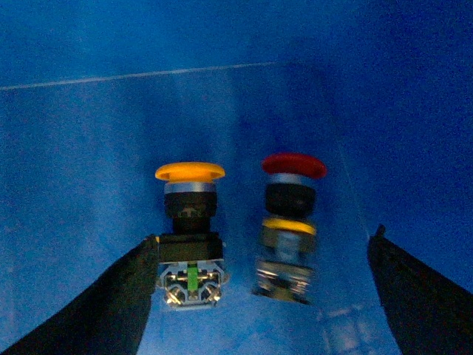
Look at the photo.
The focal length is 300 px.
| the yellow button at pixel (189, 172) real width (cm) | 1.1 |
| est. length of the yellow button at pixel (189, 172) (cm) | 3.9 |
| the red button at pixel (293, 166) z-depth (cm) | 17.4 |
